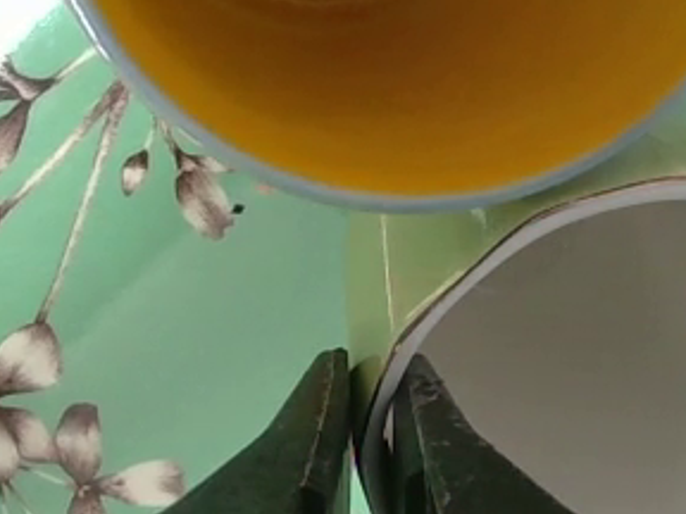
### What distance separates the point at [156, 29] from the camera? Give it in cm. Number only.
10.7

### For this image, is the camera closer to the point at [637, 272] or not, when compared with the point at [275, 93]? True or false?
false

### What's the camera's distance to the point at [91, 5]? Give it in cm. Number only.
9.8

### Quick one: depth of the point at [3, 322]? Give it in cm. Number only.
24.2

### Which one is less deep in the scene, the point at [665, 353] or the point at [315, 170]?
point at [315, 170]

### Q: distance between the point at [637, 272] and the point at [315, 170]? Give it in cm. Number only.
9.4

